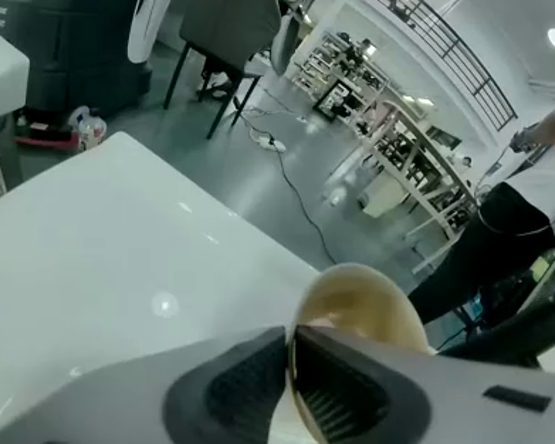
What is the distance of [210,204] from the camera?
158 mm

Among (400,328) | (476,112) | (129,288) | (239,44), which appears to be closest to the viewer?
(129,288)

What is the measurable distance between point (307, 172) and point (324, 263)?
75.4 centimetres

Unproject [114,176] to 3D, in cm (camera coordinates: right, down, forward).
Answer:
(-11.2, -3.1, 12.6)

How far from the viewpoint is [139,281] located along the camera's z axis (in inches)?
4.04

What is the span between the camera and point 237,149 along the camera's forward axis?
3.858 feet

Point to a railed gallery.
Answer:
(409, 6)

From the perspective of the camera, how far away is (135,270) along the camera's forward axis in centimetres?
10.5

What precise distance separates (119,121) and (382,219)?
2002mm

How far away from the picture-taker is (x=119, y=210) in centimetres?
11.6

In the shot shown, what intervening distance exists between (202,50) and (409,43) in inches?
184.21

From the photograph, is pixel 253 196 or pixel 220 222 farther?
pixel 253 196

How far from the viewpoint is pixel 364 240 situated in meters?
1.384

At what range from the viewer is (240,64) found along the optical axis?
2.479 feet

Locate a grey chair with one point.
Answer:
(233,12)

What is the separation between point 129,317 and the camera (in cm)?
9.0

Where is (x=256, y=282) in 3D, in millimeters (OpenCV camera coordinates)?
(-15, 42, 143)

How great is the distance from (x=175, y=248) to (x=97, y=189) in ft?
0.213

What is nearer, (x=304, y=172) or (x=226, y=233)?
(x=226, y=233)
